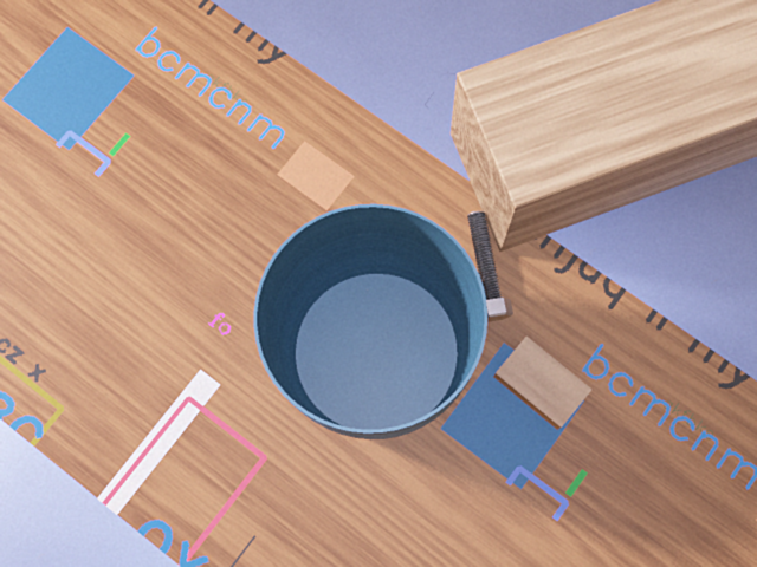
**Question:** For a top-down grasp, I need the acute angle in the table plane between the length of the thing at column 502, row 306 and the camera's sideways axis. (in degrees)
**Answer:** 81 deg

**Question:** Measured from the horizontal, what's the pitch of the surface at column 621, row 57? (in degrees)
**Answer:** 0 deg

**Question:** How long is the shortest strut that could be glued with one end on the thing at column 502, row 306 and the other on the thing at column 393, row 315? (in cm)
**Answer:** 1.2 cm

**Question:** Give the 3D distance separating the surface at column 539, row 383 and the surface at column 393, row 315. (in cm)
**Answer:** 8.1 cm

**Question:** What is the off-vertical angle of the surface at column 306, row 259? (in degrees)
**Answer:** 3 deg

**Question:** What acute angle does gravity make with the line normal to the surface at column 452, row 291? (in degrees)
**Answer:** 84 deg

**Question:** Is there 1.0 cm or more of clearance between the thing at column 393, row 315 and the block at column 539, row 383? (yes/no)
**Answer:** yes

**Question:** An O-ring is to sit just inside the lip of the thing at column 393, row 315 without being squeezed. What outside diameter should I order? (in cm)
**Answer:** 9.6 cm

